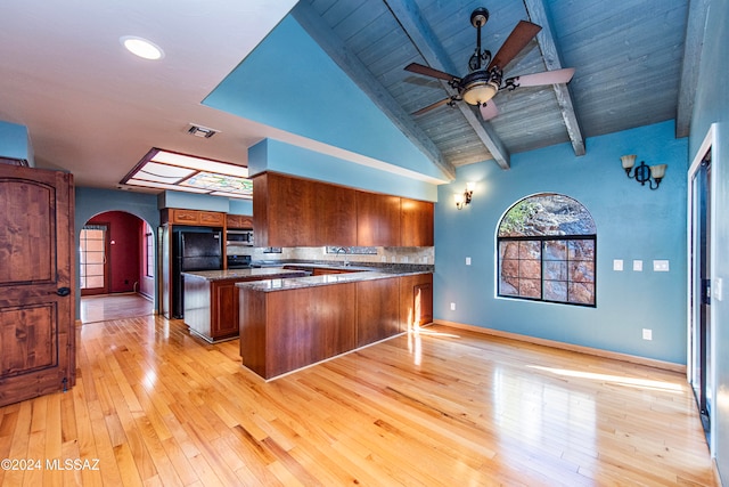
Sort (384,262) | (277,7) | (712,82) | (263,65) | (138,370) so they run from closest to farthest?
(277,7) < (712,82) < (263,65) < (138,370) < (384,262)

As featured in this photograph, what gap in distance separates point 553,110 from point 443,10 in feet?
5.50

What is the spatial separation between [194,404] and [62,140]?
2999 mm

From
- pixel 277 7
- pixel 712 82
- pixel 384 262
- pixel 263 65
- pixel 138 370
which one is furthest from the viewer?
pixel 384 262

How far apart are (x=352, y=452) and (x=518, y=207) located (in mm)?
4256

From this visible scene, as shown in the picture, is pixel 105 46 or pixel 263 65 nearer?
pixel 105 46

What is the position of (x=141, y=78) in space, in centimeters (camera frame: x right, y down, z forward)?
(-145, -108, 206)

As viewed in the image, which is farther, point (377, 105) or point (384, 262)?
point (384, 262)

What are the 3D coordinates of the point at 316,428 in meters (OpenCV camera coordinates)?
(-0.35, 1.32, 2.27)

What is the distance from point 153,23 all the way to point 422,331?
4.44 m

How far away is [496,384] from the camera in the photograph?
2945 mm

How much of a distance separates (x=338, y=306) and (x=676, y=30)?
3.86 metres

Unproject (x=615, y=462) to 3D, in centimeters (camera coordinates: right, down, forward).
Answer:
(151, 132, 190)

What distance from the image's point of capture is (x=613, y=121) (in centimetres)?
348

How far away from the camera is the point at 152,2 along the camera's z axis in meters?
1.43

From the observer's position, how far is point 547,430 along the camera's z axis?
2.23 meters

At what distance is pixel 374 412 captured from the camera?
8.13ft

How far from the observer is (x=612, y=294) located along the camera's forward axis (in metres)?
3.63

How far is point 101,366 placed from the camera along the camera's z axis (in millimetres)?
3393

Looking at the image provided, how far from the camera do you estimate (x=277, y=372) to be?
3135mm

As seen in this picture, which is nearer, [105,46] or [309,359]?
[105,46]

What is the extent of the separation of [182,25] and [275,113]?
1242 millimetres

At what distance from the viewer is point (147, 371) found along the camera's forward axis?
3.27 meters
